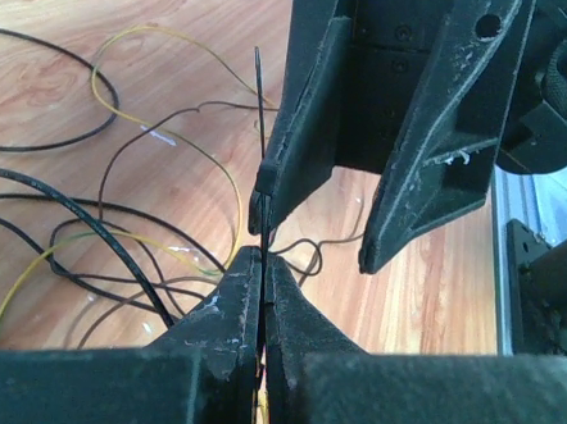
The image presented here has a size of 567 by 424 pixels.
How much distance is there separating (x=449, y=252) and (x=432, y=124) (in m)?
0.323

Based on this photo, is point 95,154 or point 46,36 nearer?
point 95,154

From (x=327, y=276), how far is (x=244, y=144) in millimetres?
118

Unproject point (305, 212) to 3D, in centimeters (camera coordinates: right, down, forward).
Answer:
(1.6, 0.0, 36.7)

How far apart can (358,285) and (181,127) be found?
0.542ft

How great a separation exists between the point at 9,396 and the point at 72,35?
0.370 m

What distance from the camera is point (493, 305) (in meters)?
0.428

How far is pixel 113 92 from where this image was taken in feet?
1.086

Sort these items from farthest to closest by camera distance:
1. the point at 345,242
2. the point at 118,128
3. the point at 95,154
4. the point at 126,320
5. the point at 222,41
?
1. the point at 222,41
2. the point at 345,242
3. the point at 118,128
4. the point at 95,154
5. the point at 126,320

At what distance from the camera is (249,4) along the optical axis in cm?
54.3

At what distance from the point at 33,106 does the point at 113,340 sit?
15.1 centimetres

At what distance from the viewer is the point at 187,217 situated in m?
0.301

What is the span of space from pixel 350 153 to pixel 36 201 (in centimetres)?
16.1

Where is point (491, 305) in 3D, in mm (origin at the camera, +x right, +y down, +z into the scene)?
(174, 78, 427)

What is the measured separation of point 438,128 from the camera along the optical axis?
0.143 meters

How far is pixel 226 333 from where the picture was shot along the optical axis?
8.6cm

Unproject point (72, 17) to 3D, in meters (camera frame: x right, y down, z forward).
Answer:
(-0.156, -0.144, 0.360)

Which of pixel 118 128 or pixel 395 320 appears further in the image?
pixel 395 320

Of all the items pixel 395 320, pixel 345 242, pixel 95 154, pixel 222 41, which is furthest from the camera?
pixel 222 41

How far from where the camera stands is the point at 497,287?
44.9cm

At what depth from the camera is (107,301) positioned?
0.781 feet

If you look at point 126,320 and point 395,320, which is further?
point 395,320

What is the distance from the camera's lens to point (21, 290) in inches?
8.61
